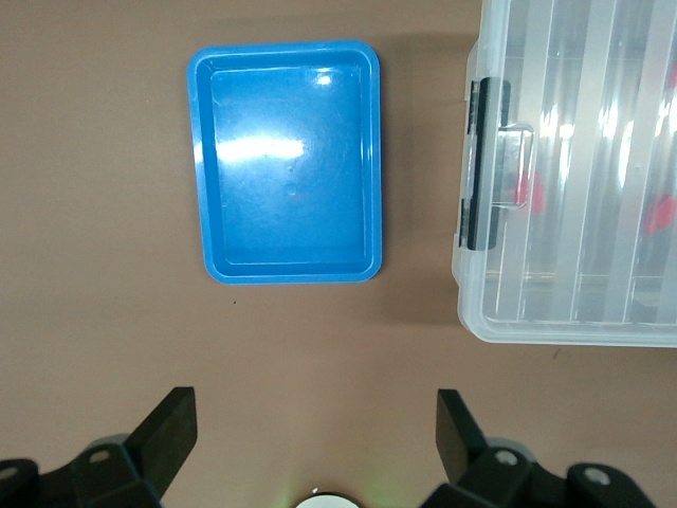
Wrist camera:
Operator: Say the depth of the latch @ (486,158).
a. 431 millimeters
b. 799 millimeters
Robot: a
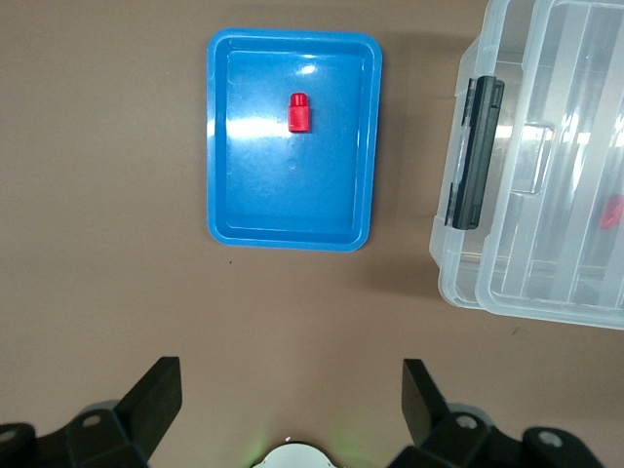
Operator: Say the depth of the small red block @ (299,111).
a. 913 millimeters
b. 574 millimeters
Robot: b
